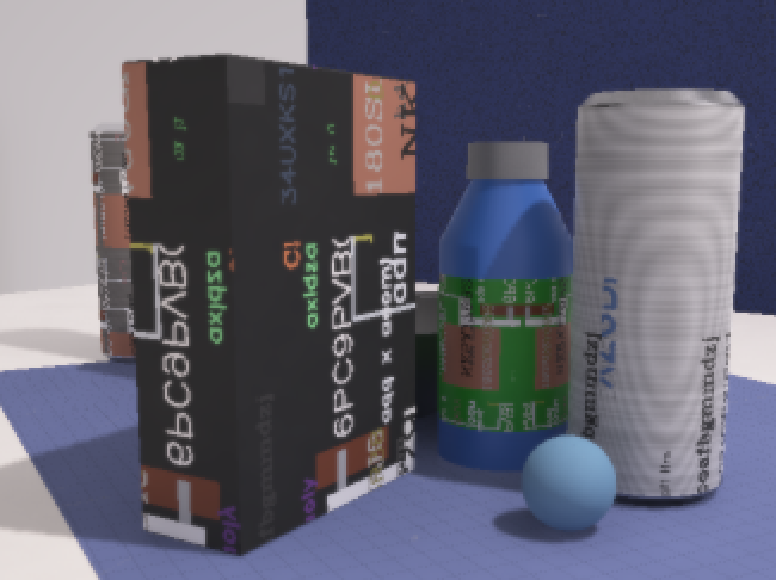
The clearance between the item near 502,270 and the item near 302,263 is 0.7 in.
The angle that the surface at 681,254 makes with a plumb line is 0 deg.
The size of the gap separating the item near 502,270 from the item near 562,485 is 1.7 in.
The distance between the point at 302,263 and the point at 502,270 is 3.4 in.
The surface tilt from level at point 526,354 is 90 deg.
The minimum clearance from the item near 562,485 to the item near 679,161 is 0.5 in.
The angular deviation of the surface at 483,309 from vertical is 0 deg.
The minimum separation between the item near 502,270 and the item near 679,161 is 0.4 in.
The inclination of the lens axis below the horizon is 7 deg.
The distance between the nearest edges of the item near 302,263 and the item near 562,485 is 2.2 in.
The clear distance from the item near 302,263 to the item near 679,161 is 2.2 in.
